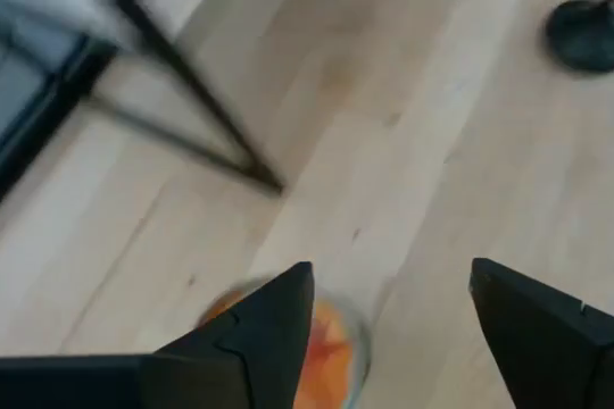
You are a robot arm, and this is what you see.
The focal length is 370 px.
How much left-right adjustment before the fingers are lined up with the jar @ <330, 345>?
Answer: 2.6 centimeters to the left
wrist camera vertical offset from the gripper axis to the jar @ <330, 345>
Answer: 10.3 centimeters down
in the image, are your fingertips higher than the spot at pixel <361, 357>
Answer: yes
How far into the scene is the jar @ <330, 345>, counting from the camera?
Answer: 22.9 centimeters
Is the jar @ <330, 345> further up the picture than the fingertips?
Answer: no
